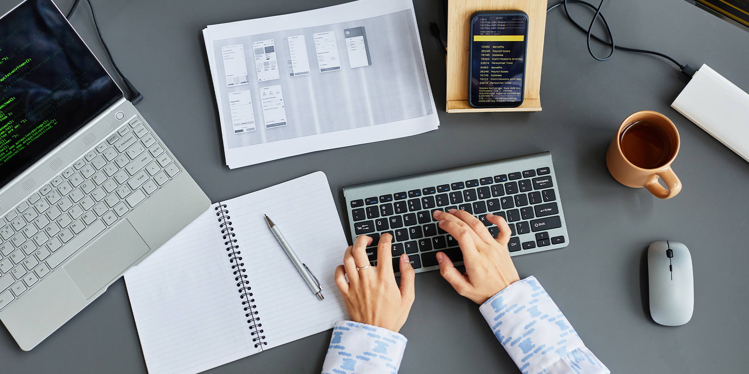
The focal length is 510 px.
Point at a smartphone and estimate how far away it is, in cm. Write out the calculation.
Position in the image: (497, 58)
Opposite edges: (493, 107), (501, 10)
Apparent size = √((501 − 493)² + (107 − 10)²) = 97 px
True size ≈ 12.6 cm
Depth = focal length × true size / apparent size = 510 × 12.6 / 97 = 66.2 cm
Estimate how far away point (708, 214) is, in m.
0.664
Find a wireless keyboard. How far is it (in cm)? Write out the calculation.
Position in the image: (469, 194)
Opposite edges: (349, 219), (558, 199)
Apparent size = √((558 − 349)² + (219 − 199)²) = 210 px
True size ≈ 27.7 cm
Depth = focal length × true size / apparent size = 510 × 27.7 / 210 = 67.3 cm
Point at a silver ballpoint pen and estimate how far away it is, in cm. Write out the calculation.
Position in the image: (296, 261)
Opposite edges: (263, 214), (323, 298)
Apparent size = √((323 − 263)² + (298 − 214)²) = 103 px
True size ≈ 13.3 cm
Depth = focal length × true size / apparent size = 510 × 13.3 / 103 = 65.9 cm
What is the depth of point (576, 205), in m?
0.671
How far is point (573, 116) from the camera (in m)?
0.700
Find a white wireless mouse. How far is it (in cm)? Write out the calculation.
Position in the image: (670, 282)
Opposite edges: (667, 240), (673, 325)
Apparent size = √((673 − 667)² + (325 − 240)²) = 85 px
True size ≈ 10.6 cm
Depth = focal length × true size / apparent size = 510 × 10.6 / 85 = 63.6 cm
